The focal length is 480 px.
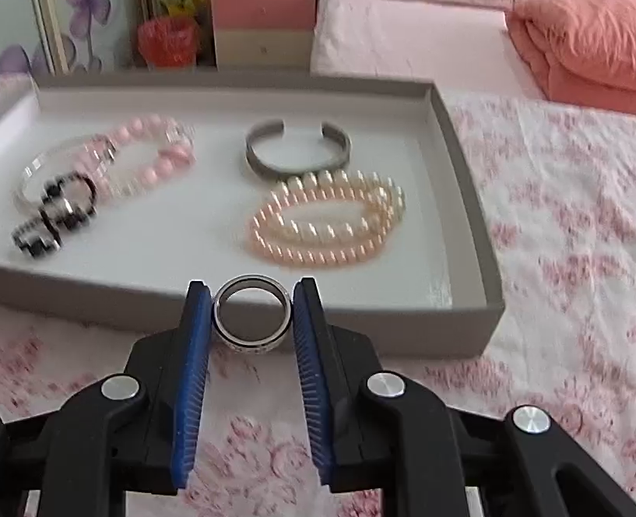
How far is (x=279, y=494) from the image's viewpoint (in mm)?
160

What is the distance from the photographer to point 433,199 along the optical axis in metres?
0.276

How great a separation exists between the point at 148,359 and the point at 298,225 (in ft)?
0.558

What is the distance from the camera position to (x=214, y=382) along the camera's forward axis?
0.191 metres

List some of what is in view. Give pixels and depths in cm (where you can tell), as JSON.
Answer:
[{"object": "silver ring", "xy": [251, 313]}, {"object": "open grey metal cuff", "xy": [297, 149], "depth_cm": 30.9}, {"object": "pink bead bracelet", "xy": [152, 149]}, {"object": "black bead bracelet", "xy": [55, 214]}, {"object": "pink nightstand", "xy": [261, 24], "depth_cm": 176.5}]

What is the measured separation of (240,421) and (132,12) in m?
2.230

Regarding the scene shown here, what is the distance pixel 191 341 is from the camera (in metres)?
0.095

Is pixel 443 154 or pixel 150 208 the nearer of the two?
pixel 150 208

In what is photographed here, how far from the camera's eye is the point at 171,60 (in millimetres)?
1776

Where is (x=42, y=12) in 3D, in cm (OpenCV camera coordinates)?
(-90.4, -79.0, 124.2)

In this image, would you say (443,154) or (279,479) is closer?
(279,479)

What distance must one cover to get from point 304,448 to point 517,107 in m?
0.326

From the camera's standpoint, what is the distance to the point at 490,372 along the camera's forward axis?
0.648 ft

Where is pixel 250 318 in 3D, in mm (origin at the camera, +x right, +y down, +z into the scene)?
(-18, 17, 129)

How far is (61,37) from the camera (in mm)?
1340

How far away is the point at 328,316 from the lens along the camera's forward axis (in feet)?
0.593

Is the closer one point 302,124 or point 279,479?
point 279,479

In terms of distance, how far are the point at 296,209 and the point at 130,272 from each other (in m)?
0.096
